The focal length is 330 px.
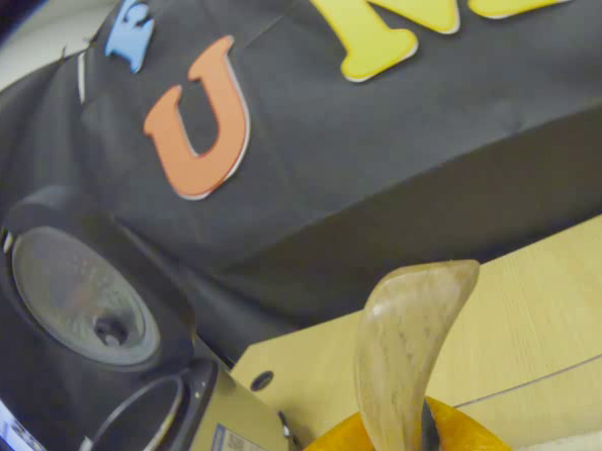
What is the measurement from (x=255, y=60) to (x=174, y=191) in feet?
1.237

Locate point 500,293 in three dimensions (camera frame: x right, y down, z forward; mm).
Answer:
(243, 90, 347)

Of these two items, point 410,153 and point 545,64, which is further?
point 410,153

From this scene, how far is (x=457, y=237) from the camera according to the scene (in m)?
0.473

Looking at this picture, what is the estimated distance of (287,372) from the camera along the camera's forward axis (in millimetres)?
483

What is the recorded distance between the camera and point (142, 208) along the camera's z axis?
835 millimetres

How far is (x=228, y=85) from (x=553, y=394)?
703 millimetres

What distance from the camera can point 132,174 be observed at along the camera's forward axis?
0.820 m

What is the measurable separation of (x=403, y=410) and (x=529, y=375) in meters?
0.235

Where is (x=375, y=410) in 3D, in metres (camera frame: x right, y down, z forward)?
(0.018, 0.057, 0.077)

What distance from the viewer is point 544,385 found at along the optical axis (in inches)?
7.46

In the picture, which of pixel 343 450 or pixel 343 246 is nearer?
pixel 343 450

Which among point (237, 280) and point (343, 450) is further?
point (237, 280)

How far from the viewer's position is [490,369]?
0.821 feet

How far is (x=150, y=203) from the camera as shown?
80.8 centimetres

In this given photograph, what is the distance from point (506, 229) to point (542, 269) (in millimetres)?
112

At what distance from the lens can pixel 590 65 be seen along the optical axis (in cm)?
26.4
